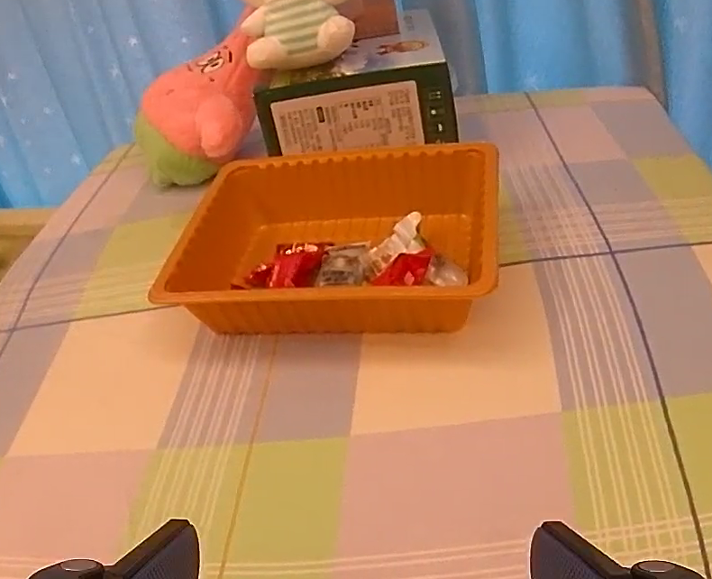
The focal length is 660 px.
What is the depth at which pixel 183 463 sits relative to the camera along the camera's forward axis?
0.461 metres

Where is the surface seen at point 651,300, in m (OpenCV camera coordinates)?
(0.236, 0.005, 0.506)

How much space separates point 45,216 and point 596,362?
1.167 metres

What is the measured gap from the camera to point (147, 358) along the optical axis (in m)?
0.564

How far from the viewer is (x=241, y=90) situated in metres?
0.787

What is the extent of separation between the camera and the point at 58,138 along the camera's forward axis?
53.43 inches

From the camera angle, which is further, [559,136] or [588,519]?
[559,136]

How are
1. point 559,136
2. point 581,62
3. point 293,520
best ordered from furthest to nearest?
1. point 581,62
2. point 559,136
3. point 293,520

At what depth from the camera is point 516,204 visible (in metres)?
0.650

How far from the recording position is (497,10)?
36.10 inches

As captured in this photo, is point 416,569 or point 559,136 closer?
point 416,569

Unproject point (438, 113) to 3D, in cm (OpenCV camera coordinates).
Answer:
(8.4, -18.4, 68.2)

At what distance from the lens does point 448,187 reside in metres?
0.626

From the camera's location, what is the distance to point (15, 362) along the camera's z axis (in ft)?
1.963

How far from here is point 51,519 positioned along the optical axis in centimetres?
43.6

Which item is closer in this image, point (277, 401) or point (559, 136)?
point (277, 401)

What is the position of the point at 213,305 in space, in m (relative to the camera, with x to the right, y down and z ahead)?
(-0.113, 0.011, 0.528)

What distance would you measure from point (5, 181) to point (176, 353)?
1.187 metres

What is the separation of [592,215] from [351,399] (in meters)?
0.305

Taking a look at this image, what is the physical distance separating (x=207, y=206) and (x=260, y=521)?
0.314 meters

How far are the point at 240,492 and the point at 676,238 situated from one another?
0.431 meters

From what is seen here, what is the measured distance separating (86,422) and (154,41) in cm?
78.9

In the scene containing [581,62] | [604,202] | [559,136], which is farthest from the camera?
[581,62]
